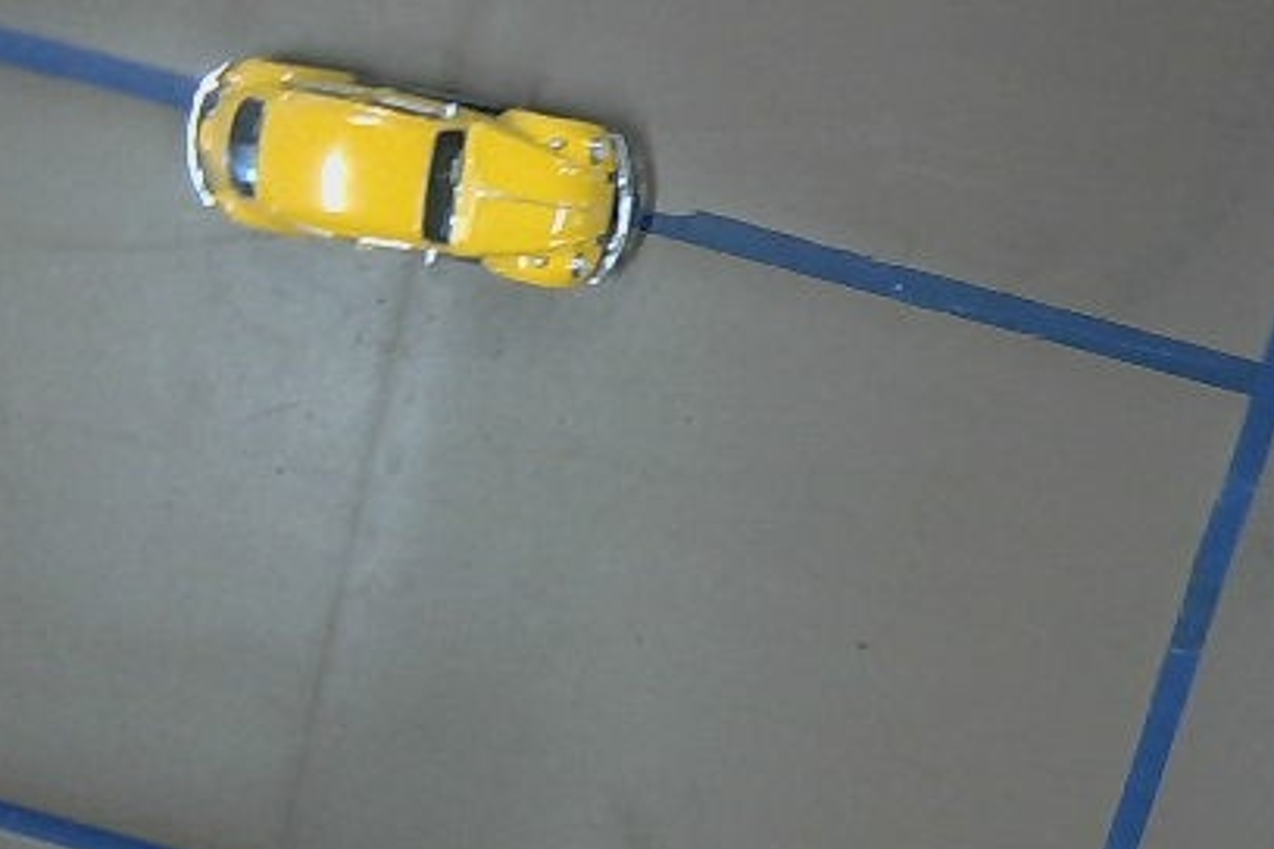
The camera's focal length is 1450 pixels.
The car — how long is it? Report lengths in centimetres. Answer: Approximately 12.9 cm
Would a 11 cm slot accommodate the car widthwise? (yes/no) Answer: Yes
